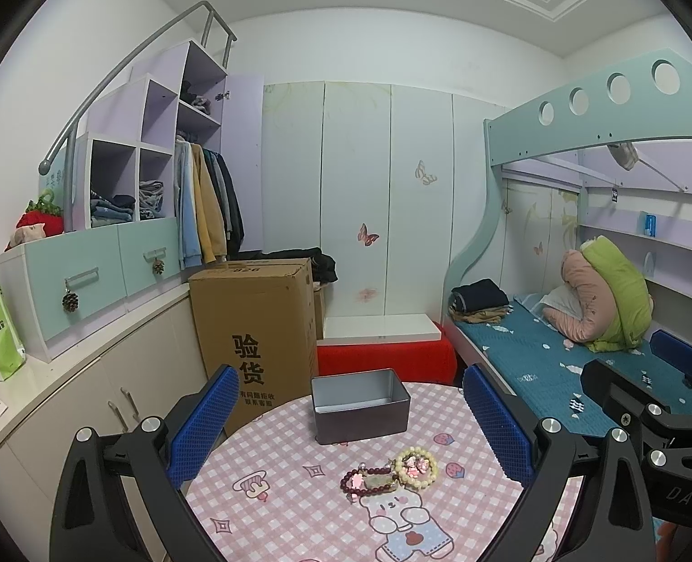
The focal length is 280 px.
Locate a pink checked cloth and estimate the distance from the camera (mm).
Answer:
[279, 519], 238 mm

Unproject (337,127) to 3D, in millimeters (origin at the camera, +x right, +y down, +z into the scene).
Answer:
(-56, -919, 1495)

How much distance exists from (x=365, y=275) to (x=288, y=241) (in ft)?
1.687

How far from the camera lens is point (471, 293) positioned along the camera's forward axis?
1.522 meters

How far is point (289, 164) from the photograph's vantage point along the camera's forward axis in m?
1.545

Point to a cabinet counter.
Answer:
(80, 374)

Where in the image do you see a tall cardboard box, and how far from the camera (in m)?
[257,328], 0.989 m

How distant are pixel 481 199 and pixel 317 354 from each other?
1372 mm

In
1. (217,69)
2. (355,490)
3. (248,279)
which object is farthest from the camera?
(217,69)

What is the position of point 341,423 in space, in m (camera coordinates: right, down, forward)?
(-0.008, 0.206, 0.369)

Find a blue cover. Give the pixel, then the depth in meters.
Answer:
(569, 369), 0.902 meters

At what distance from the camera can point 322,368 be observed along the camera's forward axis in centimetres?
144.5

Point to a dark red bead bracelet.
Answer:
(365,481)

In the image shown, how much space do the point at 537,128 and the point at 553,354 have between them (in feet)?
3.595

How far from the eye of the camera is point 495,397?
80 millimetres

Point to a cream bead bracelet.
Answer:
[416,470]

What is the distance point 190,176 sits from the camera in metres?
1.015

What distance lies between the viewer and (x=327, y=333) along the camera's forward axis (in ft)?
4.978

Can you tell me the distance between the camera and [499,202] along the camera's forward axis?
156.9cm

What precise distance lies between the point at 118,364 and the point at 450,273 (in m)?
1.738

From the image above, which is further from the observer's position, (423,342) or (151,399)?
(423,342)

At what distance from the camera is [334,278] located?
157.0 centimetres

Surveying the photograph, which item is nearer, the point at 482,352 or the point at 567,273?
the point at 482,352
